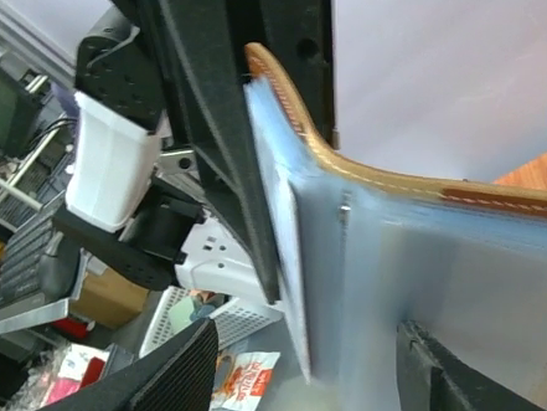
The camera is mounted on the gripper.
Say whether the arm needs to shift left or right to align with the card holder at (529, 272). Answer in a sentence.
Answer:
Relative to my fingers, the card holder at (529, 272) is on my right.
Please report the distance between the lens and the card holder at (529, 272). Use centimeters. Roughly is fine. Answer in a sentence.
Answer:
The distance from the camera to the card holder at (529, 272) is 12 cm.
